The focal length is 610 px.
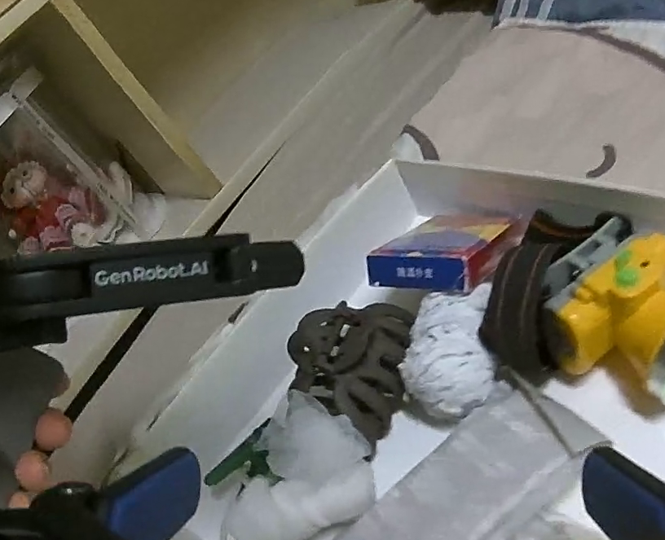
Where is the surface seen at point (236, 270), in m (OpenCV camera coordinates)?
(-0.031, 0.000, 0.198)

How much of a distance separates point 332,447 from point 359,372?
0.05m

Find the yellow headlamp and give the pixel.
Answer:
(636, 325)

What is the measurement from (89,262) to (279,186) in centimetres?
41.6

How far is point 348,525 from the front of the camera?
27.2 cm

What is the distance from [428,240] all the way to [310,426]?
123 millimetres

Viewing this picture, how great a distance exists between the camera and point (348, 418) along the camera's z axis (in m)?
0.29

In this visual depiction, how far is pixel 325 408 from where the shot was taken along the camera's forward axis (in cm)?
27.3

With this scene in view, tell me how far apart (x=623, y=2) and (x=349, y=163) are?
29.2cm

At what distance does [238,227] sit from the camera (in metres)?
0.56

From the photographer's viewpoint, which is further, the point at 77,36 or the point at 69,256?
the point at 77,36

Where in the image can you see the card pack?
[441,260]

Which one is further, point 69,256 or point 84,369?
point 84,369

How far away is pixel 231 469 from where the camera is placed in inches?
12.09

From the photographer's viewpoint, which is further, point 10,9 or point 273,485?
point 10,9

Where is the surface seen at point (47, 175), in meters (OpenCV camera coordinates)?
(-0.298, -0.100, 0.580)

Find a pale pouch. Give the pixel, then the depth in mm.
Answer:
[465, 520], 228 mm

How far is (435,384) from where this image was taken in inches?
10.88

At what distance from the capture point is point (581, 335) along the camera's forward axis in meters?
0.25

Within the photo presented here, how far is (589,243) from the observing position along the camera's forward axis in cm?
27.0
